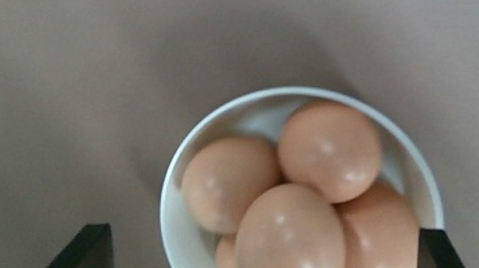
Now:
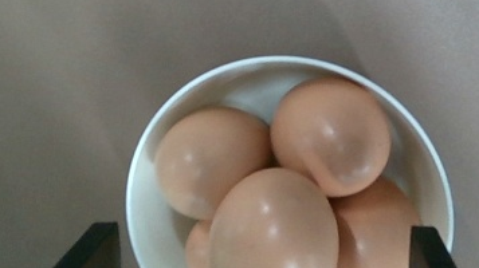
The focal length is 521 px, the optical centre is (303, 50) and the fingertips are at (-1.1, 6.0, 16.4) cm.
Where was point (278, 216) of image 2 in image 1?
[291, 224]
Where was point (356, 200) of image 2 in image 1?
[357, 203]
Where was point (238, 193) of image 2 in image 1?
[256, 209]
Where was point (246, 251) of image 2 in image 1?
[267, 257]
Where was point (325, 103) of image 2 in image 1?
[322, 124]
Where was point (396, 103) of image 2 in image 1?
[384, 119]
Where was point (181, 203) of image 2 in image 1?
[208, 221]
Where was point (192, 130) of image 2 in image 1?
[211, 158]
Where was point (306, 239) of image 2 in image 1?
[317, 241]
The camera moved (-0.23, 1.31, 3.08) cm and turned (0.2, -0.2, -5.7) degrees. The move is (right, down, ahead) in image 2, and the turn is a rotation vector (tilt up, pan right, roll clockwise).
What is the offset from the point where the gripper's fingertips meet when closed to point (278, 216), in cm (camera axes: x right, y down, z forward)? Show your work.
Same point in image 1: (291, 224)
Lens distortion: small
With the camera's turn undone = (291, 224) rotated by (-0.2, 0.2, 5.7) degrees = (275, 224)
Disparity in y = 224 - 216 = 8 px, too small to triangulate
Depth ≈ 16.0 cm
Right of the camera = (x - centre x) · depth / focal length = (278 - 303) · 16.0 / 521 = -0.8 cm
Down from the camera = (y - centre y) · depth / focal length = (216 - 50) · 16.0 / 521 = 5.1 cm
Offset = (right, down, depth) - fingertips = (-0.8, 5.1, 16.0) - (-1.1, 6.0, 16.4) = (0.3, -0.9, -0.4) cm
If I closed now, would that point be between the fingertips? yes
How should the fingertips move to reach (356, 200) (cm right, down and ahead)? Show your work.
Same point in image 1: (357, 203)
Lens distortion: small
With the camera's turn undone = (357, 203) rotated by (-0.2, 0.2, 5.7) degrees = (343, 210)
Disparity in x = 343 - 356 = -13 px
Pixels from centre = 343 - 303 = 40 px
Depth = (focal length · move right - pixels from centre · move ahead) / disparity = (521 · (-0.23) - 40 · 3.08) / (-13) = (-119.83 - 123.2) / (-13) = -243.03 / (-13) = 18.7 cm
Right of the camera = (x - centre x) · depth / focal length = (356 - 303) · 18.7 / 521 = 1.9 cm
Down from the camera = (y - centre y) · depth / focal length = (200 - 50) · 18.7 / 521 = 5.4 cm
Offset = (right, down, depth) - fingertips = (1.9, 5.4, 18.7) - (-1.1, 6.0, 16.4) = (3.0, -0.6, 2.3) cm
If I closed now, would that point be between the fingertips? no
